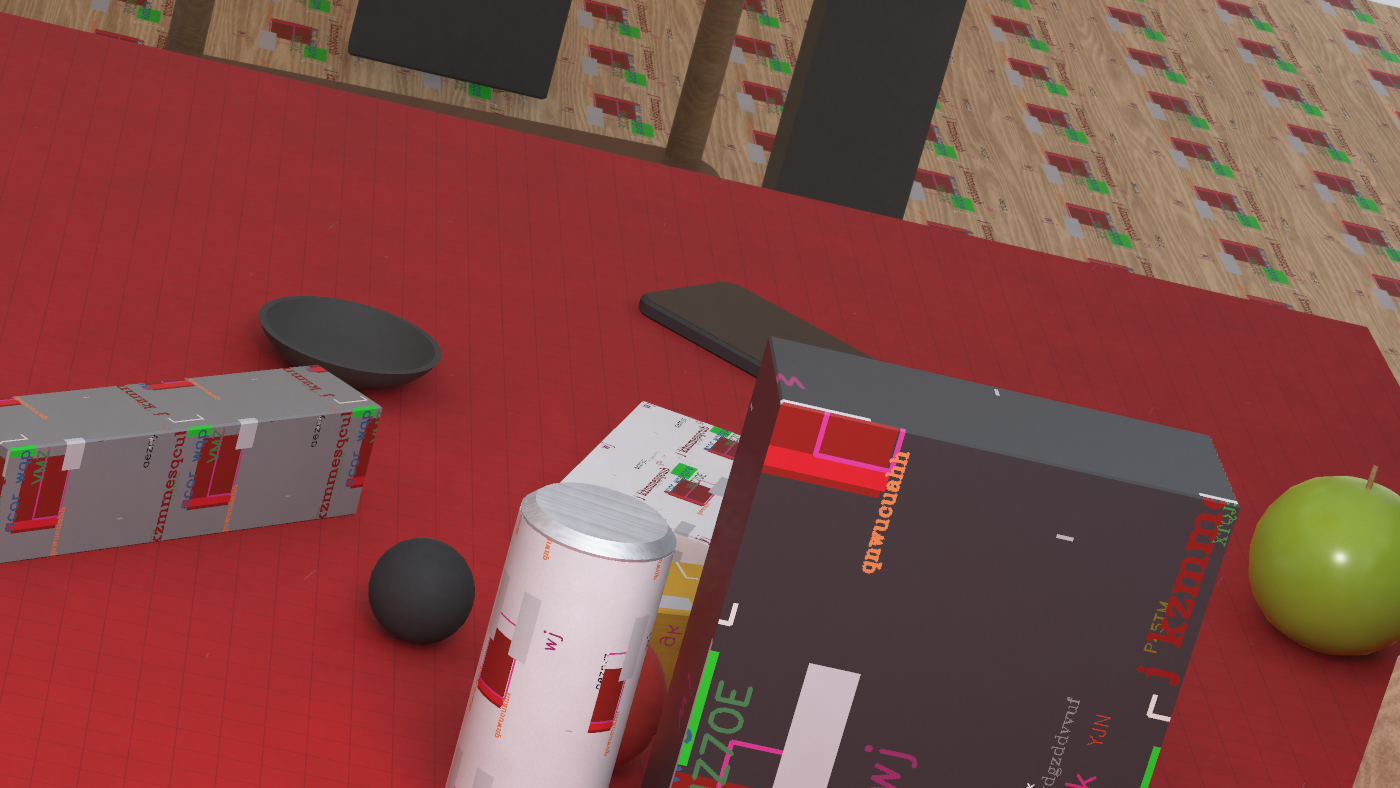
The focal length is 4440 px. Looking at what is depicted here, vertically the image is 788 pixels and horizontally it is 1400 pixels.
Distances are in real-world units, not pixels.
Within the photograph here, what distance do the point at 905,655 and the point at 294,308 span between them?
52.5 cm

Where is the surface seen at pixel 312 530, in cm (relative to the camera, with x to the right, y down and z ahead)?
(-15.1, 5.3, 172.8)

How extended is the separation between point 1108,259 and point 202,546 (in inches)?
130.01

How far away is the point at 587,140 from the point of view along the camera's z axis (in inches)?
129.74

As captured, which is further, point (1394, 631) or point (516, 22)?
point (516, 22)

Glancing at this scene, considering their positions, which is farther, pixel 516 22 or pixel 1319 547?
pixel 516 22

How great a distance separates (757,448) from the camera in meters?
1.448

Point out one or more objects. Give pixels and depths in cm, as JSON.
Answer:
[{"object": "bowl", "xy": [349, 340], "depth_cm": 191.3}]

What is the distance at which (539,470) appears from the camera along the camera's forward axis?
1.845 meters

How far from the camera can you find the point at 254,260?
1988 mm

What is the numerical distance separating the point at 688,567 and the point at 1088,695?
0.262 meters

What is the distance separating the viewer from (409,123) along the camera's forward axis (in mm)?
2226

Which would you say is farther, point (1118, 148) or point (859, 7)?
point (1118, 148)

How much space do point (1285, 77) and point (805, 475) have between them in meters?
4.510

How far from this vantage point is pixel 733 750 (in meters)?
1.466

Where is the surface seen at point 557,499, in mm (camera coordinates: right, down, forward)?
(-47, 35, 1463)

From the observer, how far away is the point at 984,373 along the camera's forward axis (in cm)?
210.2

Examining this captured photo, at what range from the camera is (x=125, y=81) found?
217.2 centimetres
